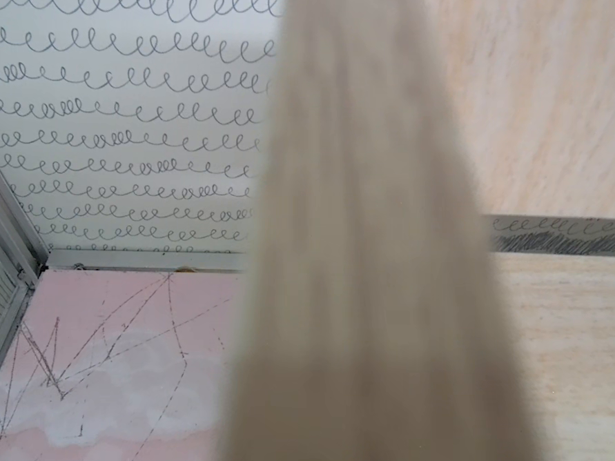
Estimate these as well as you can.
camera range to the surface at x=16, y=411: 37.9 centimetres
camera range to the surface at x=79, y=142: 42.0 centimetres
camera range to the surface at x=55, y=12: 34.9 centimetres
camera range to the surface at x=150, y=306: 44.4 centimetres
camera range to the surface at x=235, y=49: 36.1 centimetres
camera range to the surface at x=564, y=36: 10.2 centimetres
